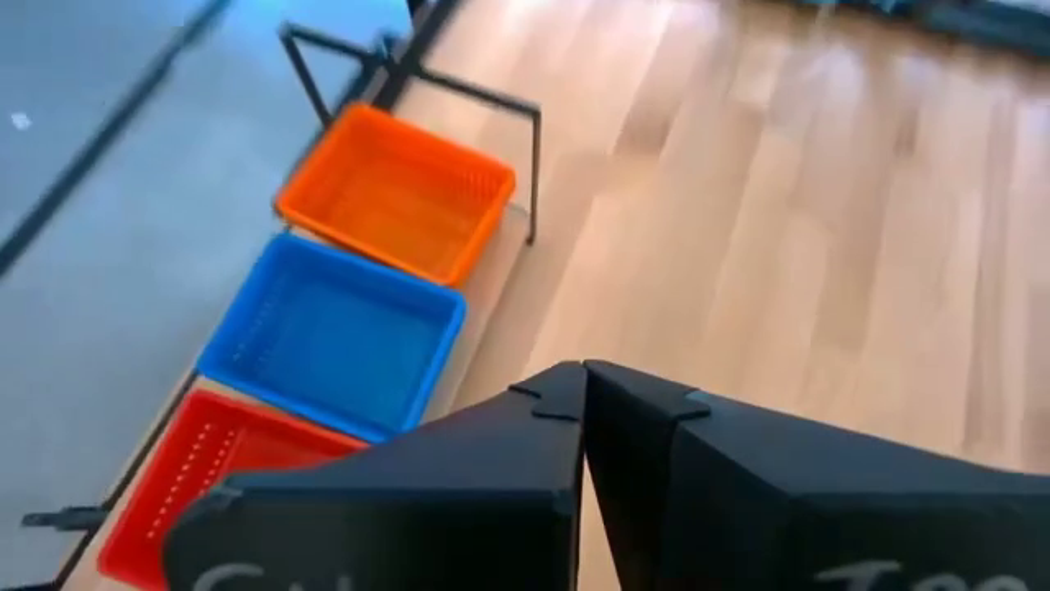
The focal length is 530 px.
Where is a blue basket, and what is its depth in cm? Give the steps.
Pixel: (330, 345)
Endpoints: (236, 297), (437, 377)
Span in pixels = sqrt((437 - 236)^2 + (377 - 297)^2) = 216 px
Actual span ≈ 15.4 cm
Distance = focal length * actual span / span in pixels = 530 * 15.4 / 216 = 37.8 cm
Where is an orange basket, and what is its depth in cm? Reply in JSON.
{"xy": [399, 194], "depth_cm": 46.1}
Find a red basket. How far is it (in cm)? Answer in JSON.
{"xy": [227, 435], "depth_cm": 36.4}
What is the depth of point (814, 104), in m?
0.600
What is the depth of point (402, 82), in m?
0.581
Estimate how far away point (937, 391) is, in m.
0.488
